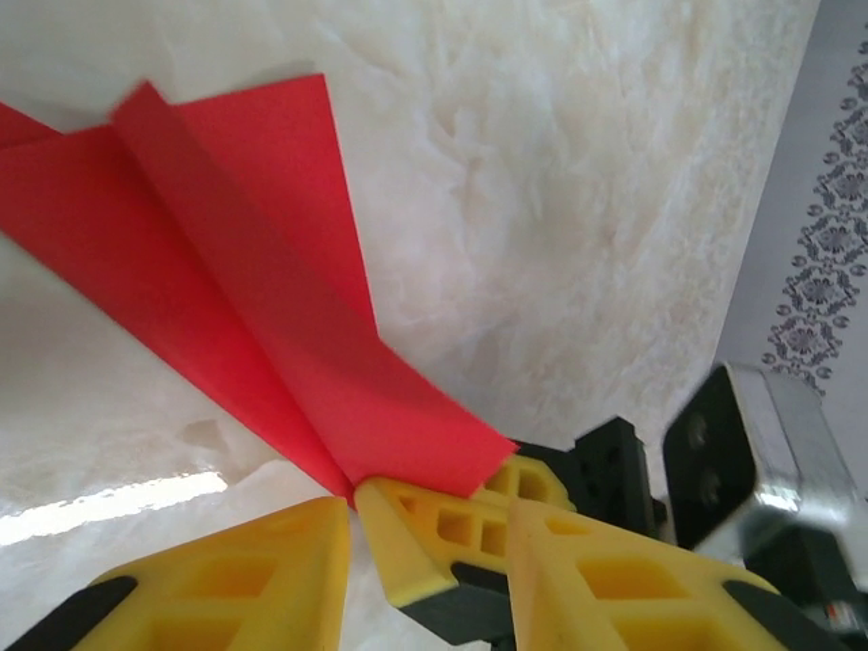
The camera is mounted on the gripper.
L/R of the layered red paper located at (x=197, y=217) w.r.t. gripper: left
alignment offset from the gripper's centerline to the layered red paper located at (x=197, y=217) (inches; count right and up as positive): [-1.9, 1.8]
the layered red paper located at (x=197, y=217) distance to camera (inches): 4.3
